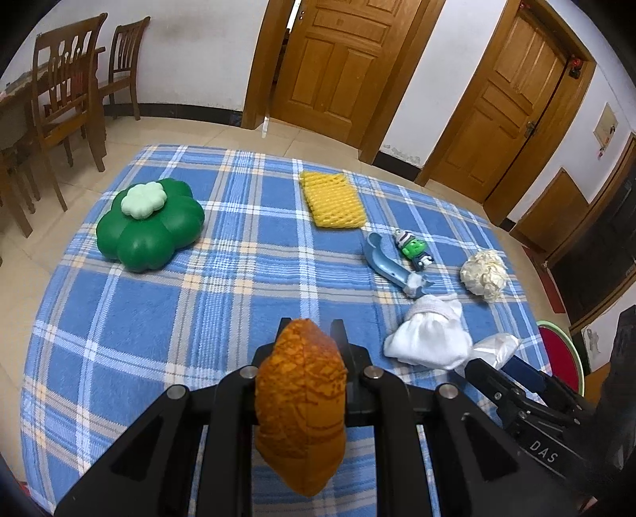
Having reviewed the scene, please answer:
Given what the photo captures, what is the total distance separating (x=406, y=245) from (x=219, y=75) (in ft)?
5.74

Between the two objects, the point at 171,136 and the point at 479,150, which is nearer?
the point at 171,136

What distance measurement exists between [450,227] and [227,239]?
284 millimetres

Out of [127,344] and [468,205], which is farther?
[468,205]

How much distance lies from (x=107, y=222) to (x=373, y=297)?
0.22m

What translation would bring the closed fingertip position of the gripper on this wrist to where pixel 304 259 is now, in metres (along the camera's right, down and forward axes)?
(-0.008, -0.037, 0.067)

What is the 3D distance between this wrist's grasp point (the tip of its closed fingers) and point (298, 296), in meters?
0.05

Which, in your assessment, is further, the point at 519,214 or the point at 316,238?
the point at 519,214

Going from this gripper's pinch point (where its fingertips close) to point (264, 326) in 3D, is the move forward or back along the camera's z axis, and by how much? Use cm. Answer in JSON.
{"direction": "forward", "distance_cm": 2.4}

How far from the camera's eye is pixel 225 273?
170 mm

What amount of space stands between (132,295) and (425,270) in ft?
0.85

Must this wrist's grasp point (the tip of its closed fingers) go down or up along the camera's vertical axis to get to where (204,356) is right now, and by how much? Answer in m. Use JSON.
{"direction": "down", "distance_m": 0.022}

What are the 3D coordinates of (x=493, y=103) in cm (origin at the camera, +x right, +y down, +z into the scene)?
(135.4, -121.4, 117.6)

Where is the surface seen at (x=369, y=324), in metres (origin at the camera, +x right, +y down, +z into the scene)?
(0.040, 0.045, 0.175)

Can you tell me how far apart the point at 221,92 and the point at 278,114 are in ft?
1.71

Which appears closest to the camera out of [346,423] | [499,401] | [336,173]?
[346,423]

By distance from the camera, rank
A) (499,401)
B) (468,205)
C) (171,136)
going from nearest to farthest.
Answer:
(499,401) → (171,136) → (468,205)

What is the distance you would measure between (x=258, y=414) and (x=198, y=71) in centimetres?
193.0

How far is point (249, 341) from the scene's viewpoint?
0.14m

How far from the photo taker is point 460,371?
147 mm

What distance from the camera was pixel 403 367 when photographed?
0.521ft

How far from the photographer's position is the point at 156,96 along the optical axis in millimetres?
1281

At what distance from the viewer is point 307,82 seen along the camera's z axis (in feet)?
4.76

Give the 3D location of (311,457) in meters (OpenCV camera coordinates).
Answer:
(-0.001, 0.061, 0.059)

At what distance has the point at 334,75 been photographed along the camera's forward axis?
136.5 cm

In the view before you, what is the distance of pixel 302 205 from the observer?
24.0 cm

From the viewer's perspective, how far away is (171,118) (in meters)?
1.43
